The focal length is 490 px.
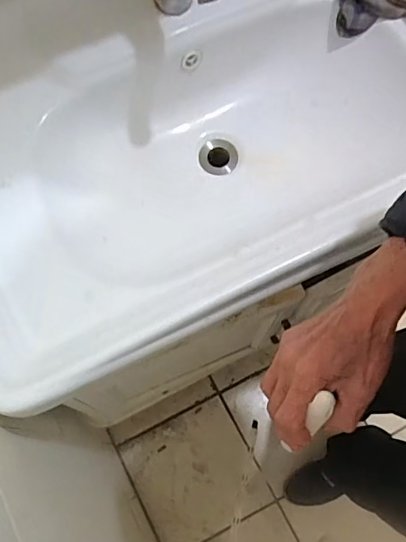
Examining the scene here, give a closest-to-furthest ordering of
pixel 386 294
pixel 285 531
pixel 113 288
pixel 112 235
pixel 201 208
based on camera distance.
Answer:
pixel 386 294 < pixel 113 288 < pixel 112 235 < pixel 201 208 < pixel 285 531

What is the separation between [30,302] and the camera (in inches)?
21.15

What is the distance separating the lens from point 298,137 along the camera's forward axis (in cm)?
78.6

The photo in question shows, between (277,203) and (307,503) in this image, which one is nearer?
(277,203)

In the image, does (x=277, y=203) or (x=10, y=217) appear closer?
(x=10, y=217)

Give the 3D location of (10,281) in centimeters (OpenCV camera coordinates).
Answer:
(-21.7, 1.4, 54.3)

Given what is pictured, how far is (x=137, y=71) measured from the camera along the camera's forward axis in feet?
2.220

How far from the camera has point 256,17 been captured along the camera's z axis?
0.696m

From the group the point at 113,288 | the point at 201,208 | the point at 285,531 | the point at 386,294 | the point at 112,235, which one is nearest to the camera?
the point at 386,294

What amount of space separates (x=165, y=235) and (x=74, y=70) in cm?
23.9

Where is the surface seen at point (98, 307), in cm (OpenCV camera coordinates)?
(-11.9, 4.3, 55.0)

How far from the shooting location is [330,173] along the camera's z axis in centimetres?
79.3

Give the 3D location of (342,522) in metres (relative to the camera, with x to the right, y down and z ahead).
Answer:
(0.343, 0.619, 1.135)

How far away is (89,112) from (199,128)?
16.9 cm

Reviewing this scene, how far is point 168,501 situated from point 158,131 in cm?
87.2

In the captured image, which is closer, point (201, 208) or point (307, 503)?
point (201, 208)

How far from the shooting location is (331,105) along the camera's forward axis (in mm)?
773

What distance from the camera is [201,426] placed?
1216 mm

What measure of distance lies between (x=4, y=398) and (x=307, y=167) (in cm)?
56.4

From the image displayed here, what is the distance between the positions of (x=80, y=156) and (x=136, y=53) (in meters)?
0.149

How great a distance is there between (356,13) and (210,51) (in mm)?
207

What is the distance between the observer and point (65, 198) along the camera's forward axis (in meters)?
0.645

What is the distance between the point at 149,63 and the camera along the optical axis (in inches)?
26.76
